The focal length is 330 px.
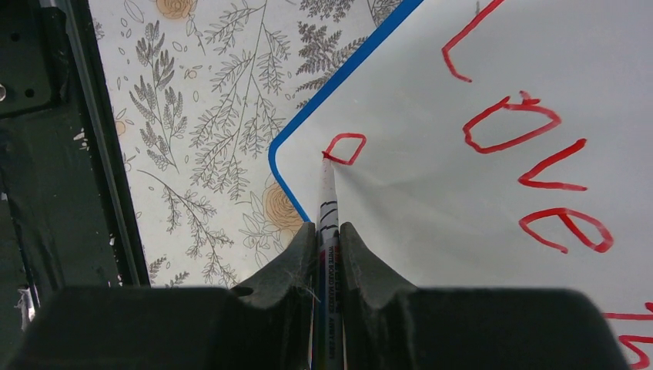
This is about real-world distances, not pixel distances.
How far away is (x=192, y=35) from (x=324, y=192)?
176 millimetres

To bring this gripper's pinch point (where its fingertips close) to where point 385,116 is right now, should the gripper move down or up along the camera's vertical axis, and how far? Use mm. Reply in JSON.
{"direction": "up", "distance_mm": 53}

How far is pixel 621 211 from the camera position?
117 millimetres

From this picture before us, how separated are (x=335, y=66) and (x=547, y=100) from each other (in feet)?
0.55

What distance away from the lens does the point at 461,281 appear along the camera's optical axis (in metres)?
0.17

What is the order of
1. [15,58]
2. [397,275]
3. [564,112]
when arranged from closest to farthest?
[397,275] < [564,112] < [15,58]

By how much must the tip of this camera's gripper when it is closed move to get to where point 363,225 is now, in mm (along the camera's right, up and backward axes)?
(21, -4, -51)

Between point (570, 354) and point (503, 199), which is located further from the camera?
point (503, 199)

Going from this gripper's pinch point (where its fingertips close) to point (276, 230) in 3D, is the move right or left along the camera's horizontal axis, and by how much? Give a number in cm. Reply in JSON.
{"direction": "left", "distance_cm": 3.9}

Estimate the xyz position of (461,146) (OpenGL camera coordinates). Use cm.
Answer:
(5.6, 1.8, -14.2)

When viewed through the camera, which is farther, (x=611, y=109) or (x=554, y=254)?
(x=554, y=254)

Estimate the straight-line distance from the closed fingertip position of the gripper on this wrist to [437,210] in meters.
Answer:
0.06

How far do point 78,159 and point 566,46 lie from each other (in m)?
0.29

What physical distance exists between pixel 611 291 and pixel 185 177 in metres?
0.25

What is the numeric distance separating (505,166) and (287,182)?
13.3 cm

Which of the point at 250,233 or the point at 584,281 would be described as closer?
the point at 584,281

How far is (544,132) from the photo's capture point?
12.0 centimetres

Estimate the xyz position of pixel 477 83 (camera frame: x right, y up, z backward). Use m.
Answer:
(0.056, 0.040, -0.127)

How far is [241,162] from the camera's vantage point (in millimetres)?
249

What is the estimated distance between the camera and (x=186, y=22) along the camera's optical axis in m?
0.25

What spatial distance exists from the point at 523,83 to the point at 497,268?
8.6 centimetres

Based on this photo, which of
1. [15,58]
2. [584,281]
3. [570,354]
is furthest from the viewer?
[15,58]

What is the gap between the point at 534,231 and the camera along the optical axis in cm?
13.9

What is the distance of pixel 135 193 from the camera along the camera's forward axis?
244 mm

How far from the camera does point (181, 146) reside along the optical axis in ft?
0.81

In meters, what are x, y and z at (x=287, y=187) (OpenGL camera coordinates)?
(-0.029, 0.001, -0.225)

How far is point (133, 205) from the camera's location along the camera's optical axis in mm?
244
